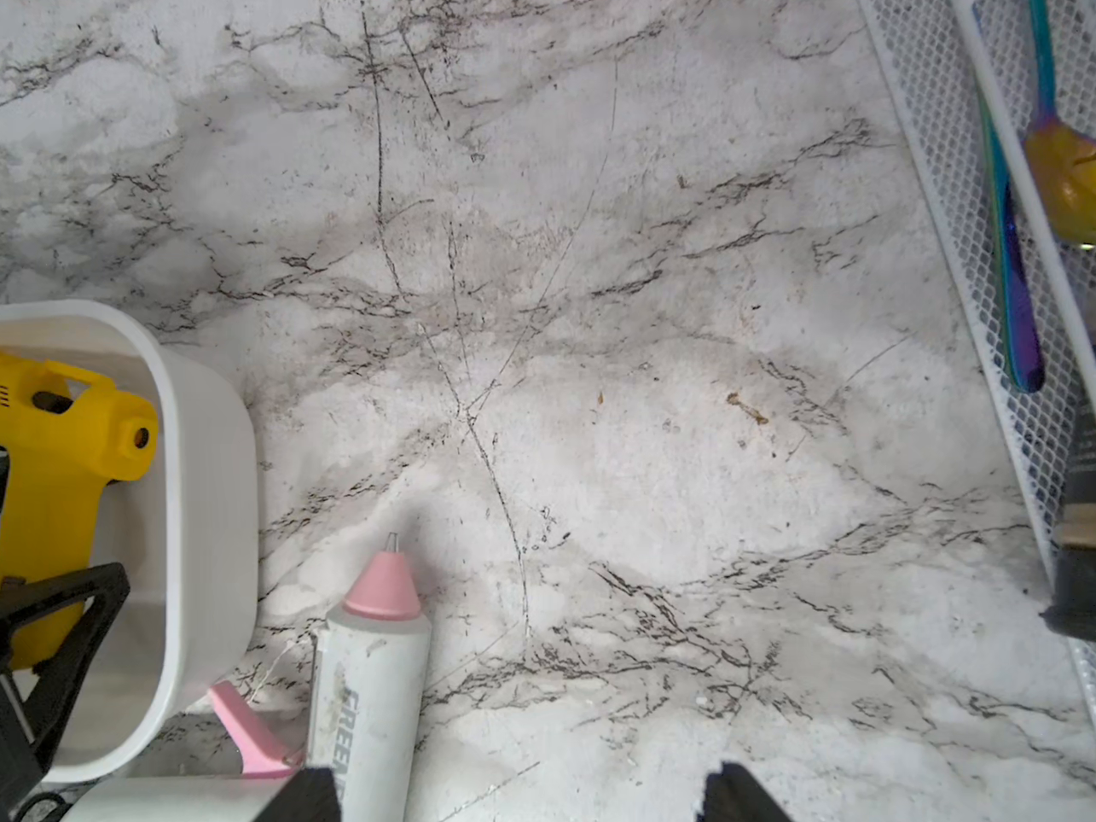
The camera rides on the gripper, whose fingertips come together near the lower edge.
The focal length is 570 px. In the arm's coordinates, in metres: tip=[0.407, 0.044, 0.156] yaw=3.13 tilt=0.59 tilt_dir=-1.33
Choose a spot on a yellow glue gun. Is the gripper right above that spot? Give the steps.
Yellow glue gun: pixel (76, 442)
Spot straight below the gripper: (582, 651)
Gap right in the image ≈ -0.205 m
Gap up in the image ≈ 0.079 m
Image right, in the arm's axes = (cos(yaw), sin(yaw)) = (cos(3.13), sin(3.13)) = (-1.000, 0.012)
Image up, in the arm's axes = (-sin(yaw), cos(yaw)) = (-0.012, -1.000)
Move = gap right * image right + gap up * image up = -0.205 * (-1.000, 0.012) + 0.079 * (-0.012, -1.000) = (0.204, -0.081) m
Target = tip + move = (0.407, 0.044) + (0.204, -0.081) = (0.611, -0.037) m
Distance to move = sqrt(0.204^2 + (-0.081)^2) = 0.219 m
Lined up (within 0.02 m)? 0.219 >= 0.02, so no
